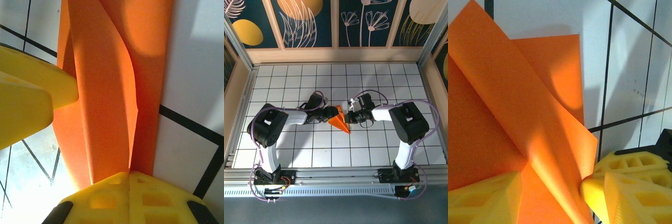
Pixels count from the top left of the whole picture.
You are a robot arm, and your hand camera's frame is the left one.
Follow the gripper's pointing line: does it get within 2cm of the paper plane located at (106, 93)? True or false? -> False.
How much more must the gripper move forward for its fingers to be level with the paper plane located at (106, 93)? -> 2.6cm.
